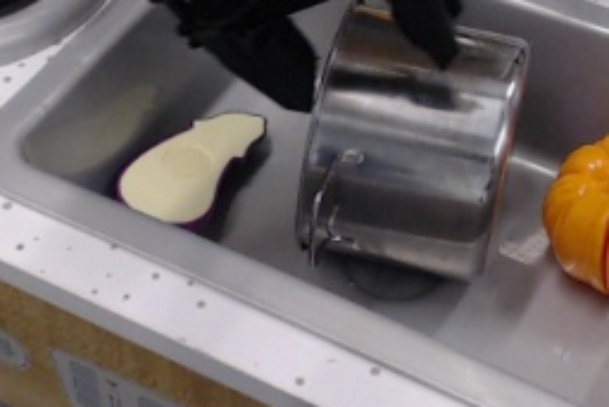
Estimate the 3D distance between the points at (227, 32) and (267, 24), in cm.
2.4
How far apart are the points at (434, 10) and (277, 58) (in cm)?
6.3
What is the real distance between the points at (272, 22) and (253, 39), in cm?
1.7
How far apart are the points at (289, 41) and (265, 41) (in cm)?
1.6
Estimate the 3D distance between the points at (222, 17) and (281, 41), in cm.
3.0
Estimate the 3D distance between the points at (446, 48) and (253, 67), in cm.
6.4
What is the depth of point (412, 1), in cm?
44.2
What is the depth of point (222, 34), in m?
0.46
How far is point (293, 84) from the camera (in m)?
0.49
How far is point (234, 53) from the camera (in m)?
0.47
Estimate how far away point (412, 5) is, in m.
0.44
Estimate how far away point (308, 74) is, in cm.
49.8
